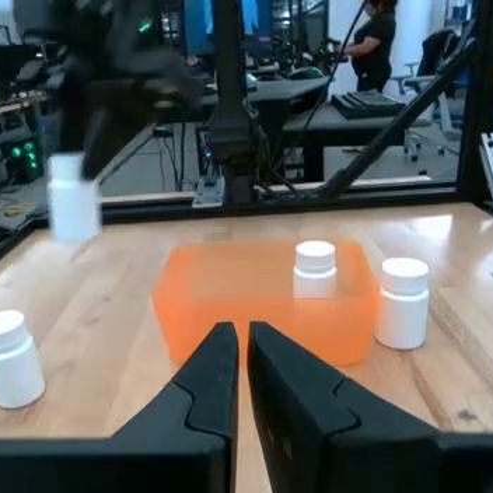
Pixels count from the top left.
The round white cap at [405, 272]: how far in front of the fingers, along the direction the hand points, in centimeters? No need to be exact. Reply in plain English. Measured along the approach axis, the fingertips are short of the round white cap at [405, 272] by 24 centimetres.
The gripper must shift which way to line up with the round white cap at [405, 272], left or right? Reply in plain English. To line up with the round white cap at [405, 272], the gripper must shift right.
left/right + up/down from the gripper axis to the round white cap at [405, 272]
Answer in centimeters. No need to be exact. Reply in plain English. To center the round white cap at [405, 272] on the tool axis, the gripper moves 16 centimetres right and 8 centimetres down.
